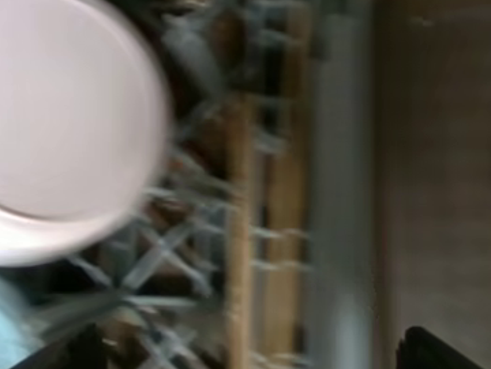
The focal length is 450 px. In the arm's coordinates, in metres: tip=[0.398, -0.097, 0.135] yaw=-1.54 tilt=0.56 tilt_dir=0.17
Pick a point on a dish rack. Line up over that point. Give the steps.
Dish rack: at (235, 320)
Spot straight below the gripper: (271, 283)
Offset right in the picture ≈ -0.019 m
Offset up in the picture ≈ -0.018 m
Picture right, in the arm's axes = (cos(yaw), sin(yaw)) = (cos(-1.54), sin(-1.54)) = (0.031, -1.000)
Picture up, in the arm's axes = (-sin(yaw), cos(yaw)) = (1.000, 0.031)
Move = offset right × picture right + offset up × picture up = -0.019 × (0.031, -1.000) + (-0.018) × (1.000, 0.031) = (-0.019, 0.018) m
Goal = tip + move = (0.398, -0.097) + (-0.019, 0.018) = (0.379, -0.079) m
Distance to move = √((-0.019)² + 0.018²) = 0.026 m
Lined up already (within 0.02 m)? 0.026 ≥ 0.02, so no
